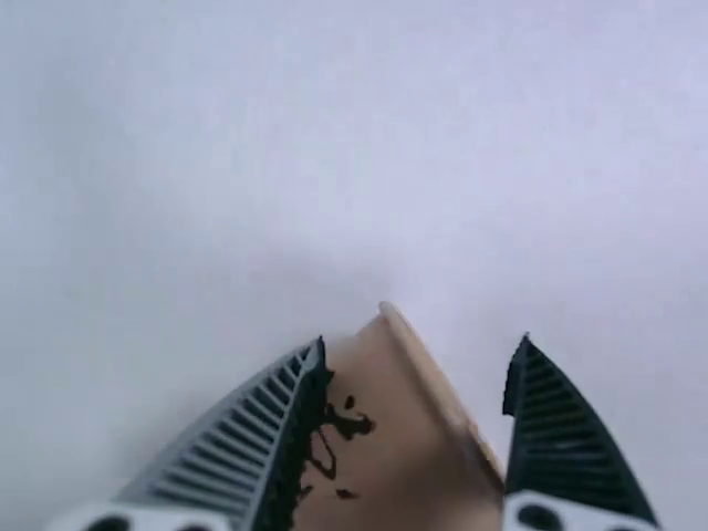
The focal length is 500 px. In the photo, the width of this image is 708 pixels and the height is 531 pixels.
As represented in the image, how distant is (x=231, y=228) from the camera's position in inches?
7.30

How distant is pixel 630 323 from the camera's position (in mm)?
172

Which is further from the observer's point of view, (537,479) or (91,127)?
(91,127)

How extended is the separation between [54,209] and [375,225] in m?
0.122

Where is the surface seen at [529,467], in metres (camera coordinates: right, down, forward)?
(0.030, 0.035, 0.087)

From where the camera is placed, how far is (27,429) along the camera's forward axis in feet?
0.571

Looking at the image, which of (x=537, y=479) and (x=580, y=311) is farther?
(x=580, y=311)

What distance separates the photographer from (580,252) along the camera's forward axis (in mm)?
178

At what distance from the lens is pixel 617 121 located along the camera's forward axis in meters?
0.187

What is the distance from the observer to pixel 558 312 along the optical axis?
174mm

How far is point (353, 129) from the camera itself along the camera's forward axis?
0.191m

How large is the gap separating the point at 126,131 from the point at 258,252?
7.2 cm

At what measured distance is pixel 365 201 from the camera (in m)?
0.186

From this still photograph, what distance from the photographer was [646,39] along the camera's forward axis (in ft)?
0.635

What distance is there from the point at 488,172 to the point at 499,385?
0.253ft

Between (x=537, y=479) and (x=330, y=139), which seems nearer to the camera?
(x=537, y=479)

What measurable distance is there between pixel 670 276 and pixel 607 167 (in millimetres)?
44

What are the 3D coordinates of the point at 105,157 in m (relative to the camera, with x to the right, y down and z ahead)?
(-0.096, -0.042, 0.193)

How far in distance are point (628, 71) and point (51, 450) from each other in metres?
0.251

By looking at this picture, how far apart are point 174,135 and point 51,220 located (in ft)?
0.183

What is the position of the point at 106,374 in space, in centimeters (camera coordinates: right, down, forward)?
(-8.7, 3.8, 17.7)
